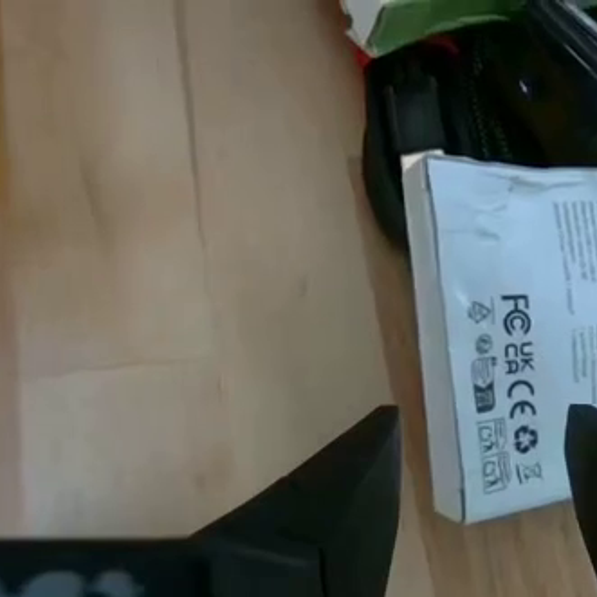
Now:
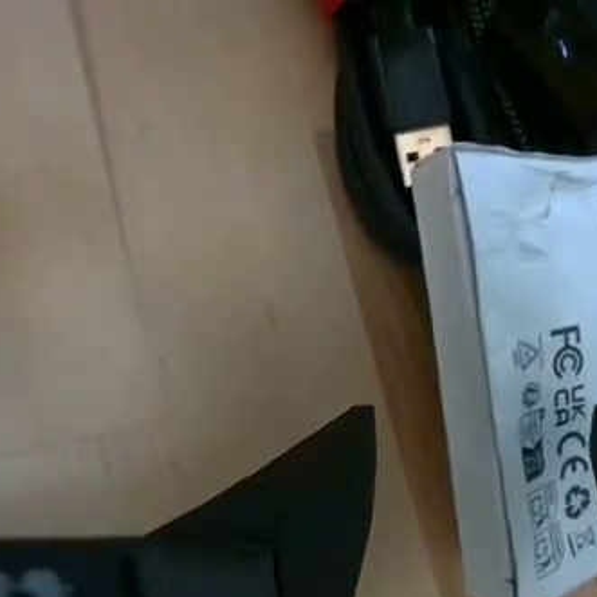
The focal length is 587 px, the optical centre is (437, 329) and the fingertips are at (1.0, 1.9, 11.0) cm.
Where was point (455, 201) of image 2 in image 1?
[425, 193]
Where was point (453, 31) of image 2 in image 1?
[453, 80]
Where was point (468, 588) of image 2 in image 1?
[436, 506]
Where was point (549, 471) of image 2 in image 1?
[499, 409]
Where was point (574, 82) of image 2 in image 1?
[544, 115]
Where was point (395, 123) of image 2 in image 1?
[401, 147]
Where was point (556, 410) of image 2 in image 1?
[506, 360]
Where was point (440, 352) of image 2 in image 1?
[417, 310]
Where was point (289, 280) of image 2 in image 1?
[320, 265]
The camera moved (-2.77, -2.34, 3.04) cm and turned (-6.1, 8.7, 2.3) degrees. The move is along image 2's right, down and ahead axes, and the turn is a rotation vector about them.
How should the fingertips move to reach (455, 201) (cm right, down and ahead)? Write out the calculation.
Same point in image 1: (425, 193)
Lens distortion: small
Without the rotation = (425, 193) rotated by (6.1, -8.7, -2.3) degrees = (326, 125)
Shift in x = 326 - 455 = -129 px
Pixels from centre = 326 - 437 = -111 px
Depth = (focal length · move right - pixels from centre · move ahead) / shift = (587 · (-2.77) - (-111) · 3.04) / (-129) = (-1625.99 - (-337.44)) / (-129) = -1288.55 / (-129) = 10.0 cm
Right of the camera = (x - centre x) · depth / focal length = (455 - 437) · 10.0 / 587 = 0.3 cm
Down from the camera = (y - centre y) · depth / focal length = (201 - 329) · 10.0 / 587 = -2.2 cm
From the fingertips = (right, down, depth) - fingertips = (0.3, -2.2, 10.0) - (1.0, 1.9, 11.0) = (-0.7, -4.1, -1.0) cm
If I closed now, would that point be between the fingertips? no
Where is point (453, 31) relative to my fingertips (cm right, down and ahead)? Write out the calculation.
Same point in image 1: (453, 80)
Lens distortion: small
Without the rotation = (453, 80) rotated by (6.1, -8.7, -2.3) degrees = (350, 1)
Shift in x = 350 - 453 = -103 px
Pixels from centre = 350 - 437 = -87 px
Depth = (focal length · move right - pixels from centre · move ahead) / shift = (587 · (-2.77) - (-87) · 3.04) / (-103) = (-1625.99 - (-264.48)) / (-103) = -1361.51 / (-103) = 13.2 cm
Right of the camera = (x - centre x) · depth / focal length = (453 - 437) · 13.2 / 587 = 0.4 cm
Down from the camera = (y - centre y) · depth / focal length = (31 - 329) · 13.2 / 587 = -6.7 cm
From the fingertips = (right, down, depth) - fingertips = (0.4, -6.7, 13.2) - (1.0, 1.9, 11.0) = (-0.6, -8.6, 2.2) cm
If I closed now, would that point be between the fingertips? no
